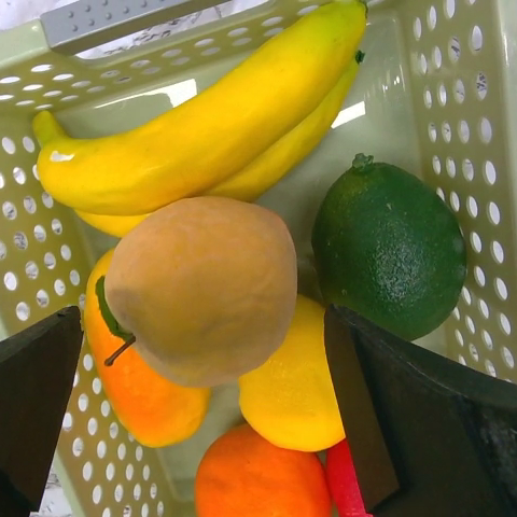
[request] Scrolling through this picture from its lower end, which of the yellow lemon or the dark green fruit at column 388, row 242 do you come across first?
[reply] the yellow lemon
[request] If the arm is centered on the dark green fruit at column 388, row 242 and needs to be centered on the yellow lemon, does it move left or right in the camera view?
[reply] left
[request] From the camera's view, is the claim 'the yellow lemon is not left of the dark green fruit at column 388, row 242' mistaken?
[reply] yes
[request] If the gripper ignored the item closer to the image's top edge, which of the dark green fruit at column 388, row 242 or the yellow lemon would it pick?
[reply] the yellow lemon
